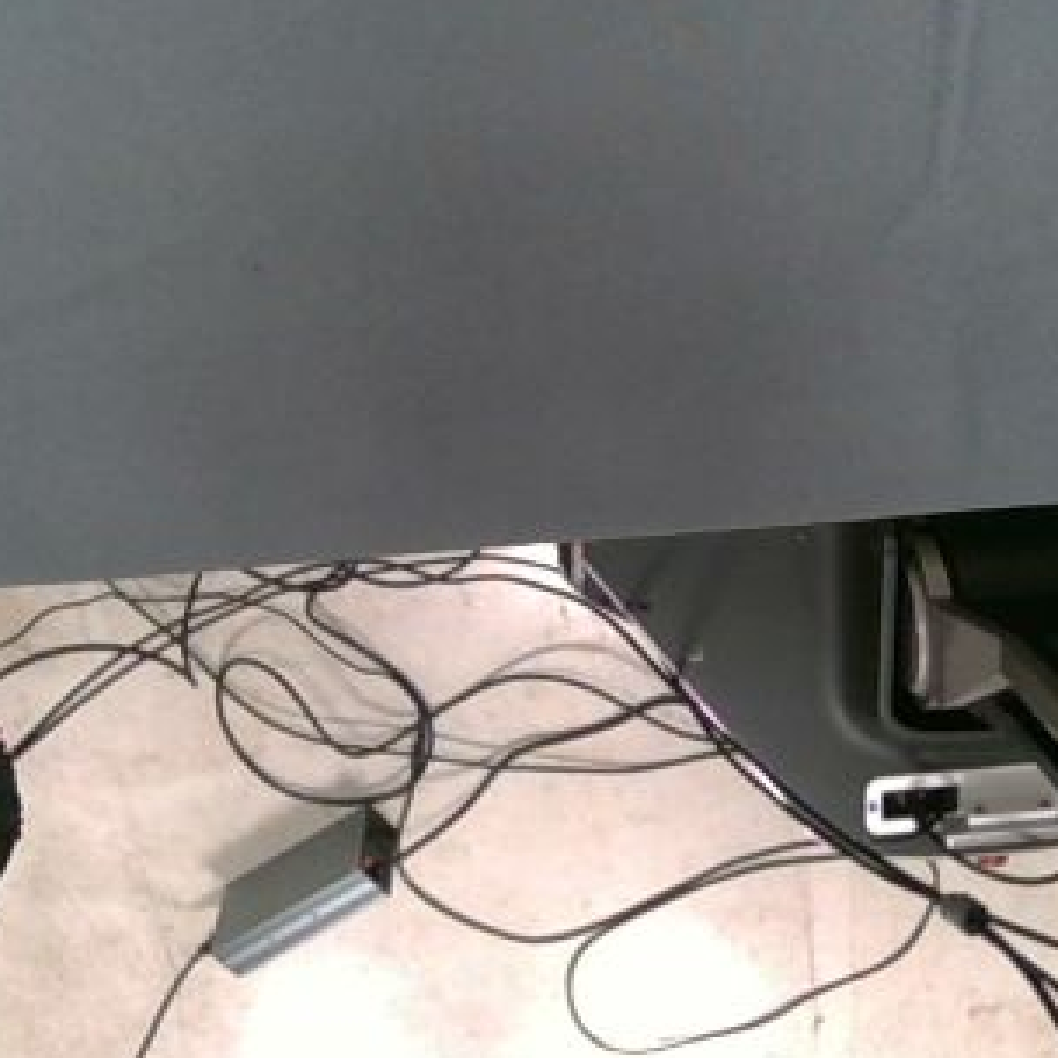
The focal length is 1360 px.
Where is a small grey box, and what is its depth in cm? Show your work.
Position in the image: (332, 875)
Opposite edges: (214, 939), (394, 839)
Size in the image = √((394 - 214)² + (939 - 839)²) = 206 px
Physical size ≈ 21.7 cm
Depth = focal length × physical size / size in the image = 1360 × 21.7 / 206 = 143.3 cm
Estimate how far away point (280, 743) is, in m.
1.414
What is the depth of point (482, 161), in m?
0.241
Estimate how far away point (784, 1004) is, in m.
1.654
